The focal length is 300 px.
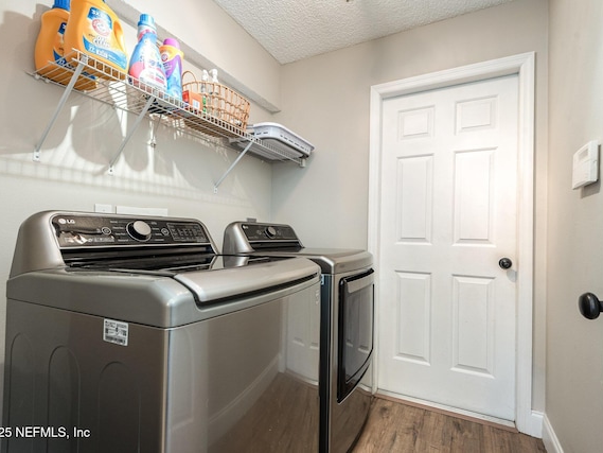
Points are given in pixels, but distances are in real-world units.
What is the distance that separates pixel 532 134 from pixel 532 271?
76 centimetres

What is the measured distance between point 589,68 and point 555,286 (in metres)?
0.96

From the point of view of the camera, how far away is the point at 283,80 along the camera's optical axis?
95.5 inches

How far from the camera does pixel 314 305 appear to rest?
3.62 feet

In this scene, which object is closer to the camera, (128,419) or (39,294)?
(128,419)

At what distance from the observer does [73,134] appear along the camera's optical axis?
1185 mm

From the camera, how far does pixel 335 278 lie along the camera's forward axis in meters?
1.27

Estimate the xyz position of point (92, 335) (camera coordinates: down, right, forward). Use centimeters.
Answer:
(23, -44, 65)

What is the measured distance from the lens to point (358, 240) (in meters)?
2.11

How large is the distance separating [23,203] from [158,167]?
0.58 meters

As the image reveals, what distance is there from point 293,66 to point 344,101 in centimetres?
56

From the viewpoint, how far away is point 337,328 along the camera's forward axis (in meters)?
1.28

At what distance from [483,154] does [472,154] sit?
2.5 inches

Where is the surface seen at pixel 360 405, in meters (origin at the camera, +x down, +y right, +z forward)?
(0.94, 0.31, 1.57)

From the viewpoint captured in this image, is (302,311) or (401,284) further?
(401,284)

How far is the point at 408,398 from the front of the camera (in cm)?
195

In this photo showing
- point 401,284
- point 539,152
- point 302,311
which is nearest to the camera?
point 302,311

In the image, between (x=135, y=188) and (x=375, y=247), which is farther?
(x=375, y=247)

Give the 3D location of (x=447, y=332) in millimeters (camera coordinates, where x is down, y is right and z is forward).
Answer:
(668, 923, 1867)

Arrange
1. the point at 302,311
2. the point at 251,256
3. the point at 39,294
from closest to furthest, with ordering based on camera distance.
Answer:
the point at 39,294, the point at 302,311, the point at 251,256

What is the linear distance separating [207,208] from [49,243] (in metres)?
0.99

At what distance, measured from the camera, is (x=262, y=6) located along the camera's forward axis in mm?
1794

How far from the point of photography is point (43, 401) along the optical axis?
75 centimetres
